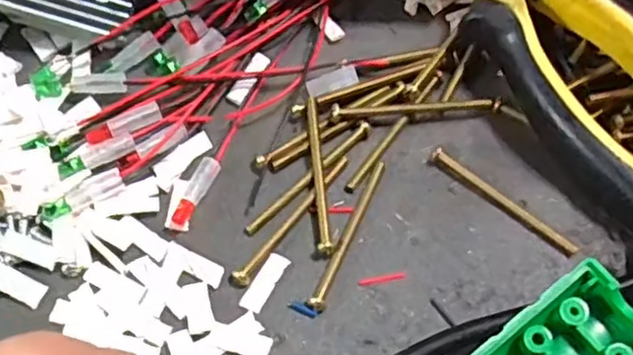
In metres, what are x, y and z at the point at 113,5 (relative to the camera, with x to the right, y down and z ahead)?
(-0.073, -0.061, 0.242)

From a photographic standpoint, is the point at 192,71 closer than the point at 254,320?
No

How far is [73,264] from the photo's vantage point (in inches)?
8.34

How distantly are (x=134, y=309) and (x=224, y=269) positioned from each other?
0.03m

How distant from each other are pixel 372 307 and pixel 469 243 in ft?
0.13

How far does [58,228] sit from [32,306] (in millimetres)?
26

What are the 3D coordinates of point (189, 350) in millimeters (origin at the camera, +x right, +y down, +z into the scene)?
(-39, 53, 199)

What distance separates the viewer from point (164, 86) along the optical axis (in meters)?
0.24

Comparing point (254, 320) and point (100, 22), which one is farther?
point (100, 22)

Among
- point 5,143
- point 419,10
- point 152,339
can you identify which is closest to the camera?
point 152,339

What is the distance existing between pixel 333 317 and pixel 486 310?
49 millimetres

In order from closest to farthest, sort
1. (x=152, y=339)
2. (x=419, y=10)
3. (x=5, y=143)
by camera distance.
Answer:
(x=152, y=339), (x=5, y=143), (x=419, y=10)

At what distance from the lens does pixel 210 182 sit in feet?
0.74

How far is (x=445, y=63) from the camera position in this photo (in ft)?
0.81

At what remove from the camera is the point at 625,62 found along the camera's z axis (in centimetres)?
23.0

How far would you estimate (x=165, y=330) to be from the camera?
20.3 cm

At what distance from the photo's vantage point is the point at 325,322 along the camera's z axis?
20.8 cm

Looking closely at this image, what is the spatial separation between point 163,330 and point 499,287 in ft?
0.35

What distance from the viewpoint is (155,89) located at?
238 mm

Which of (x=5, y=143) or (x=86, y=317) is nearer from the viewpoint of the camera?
(x=86, y=317)

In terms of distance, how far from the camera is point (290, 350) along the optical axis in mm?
203

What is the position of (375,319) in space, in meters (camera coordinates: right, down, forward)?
(0.019, 0.045, 0.208)

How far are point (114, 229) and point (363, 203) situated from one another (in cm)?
8.4
